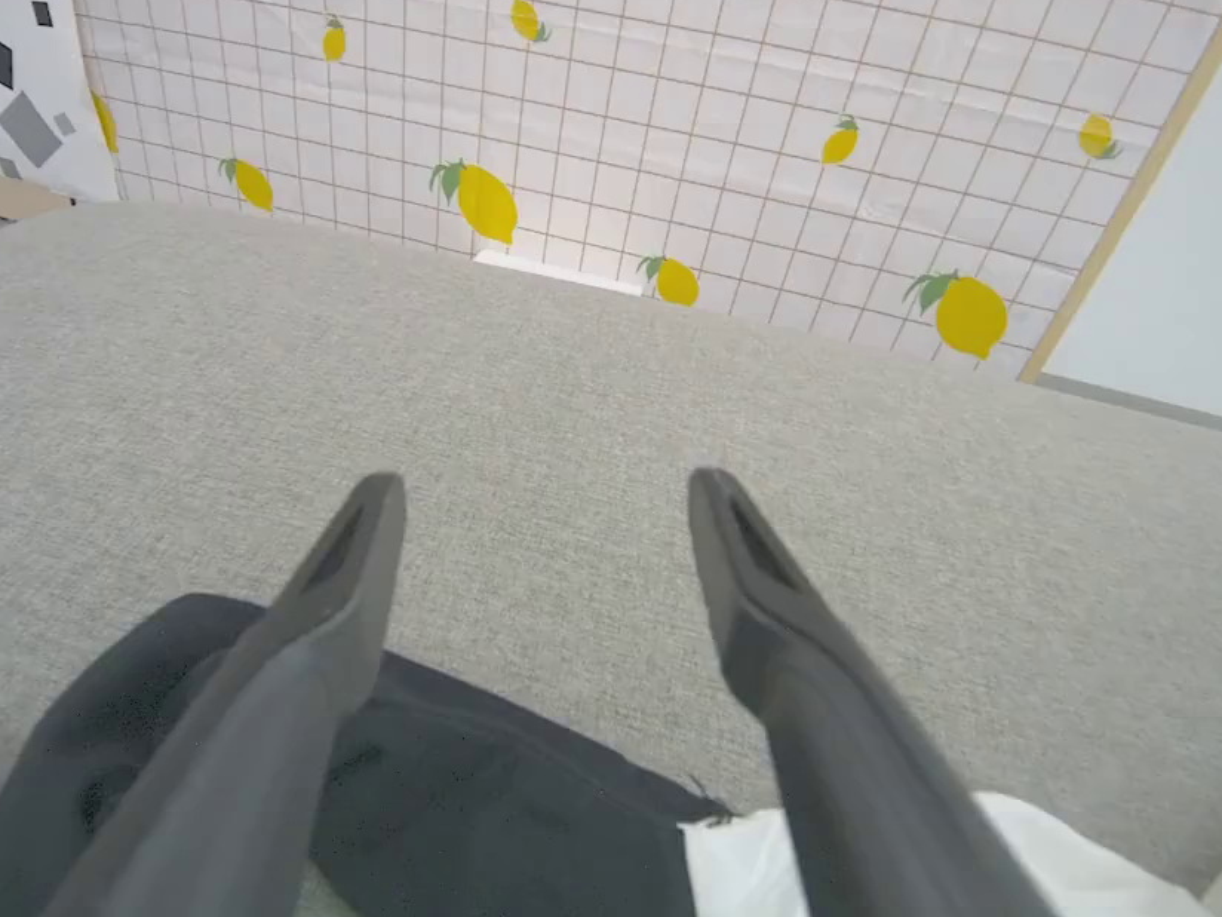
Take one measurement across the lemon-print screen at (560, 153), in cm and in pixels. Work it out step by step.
Actual size ≈ 119.2 cm
Opposite edges: (120, 153), (1147, 153)
Apparent size = 1147 - 120 = 1027 px
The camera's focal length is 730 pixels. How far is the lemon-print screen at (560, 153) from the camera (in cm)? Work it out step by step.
Depth = focal length · actual size / apparent size = 730 · 119.2 / 1027 = 84.7 cm
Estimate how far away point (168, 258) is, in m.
0.388
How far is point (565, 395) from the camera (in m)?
0.309
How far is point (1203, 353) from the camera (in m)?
0.895
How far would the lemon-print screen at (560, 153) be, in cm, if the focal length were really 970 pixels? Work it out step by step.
Depth = focal length · actual size / apparent size = 970 · 119.2 / 1027 = 112.6 cm
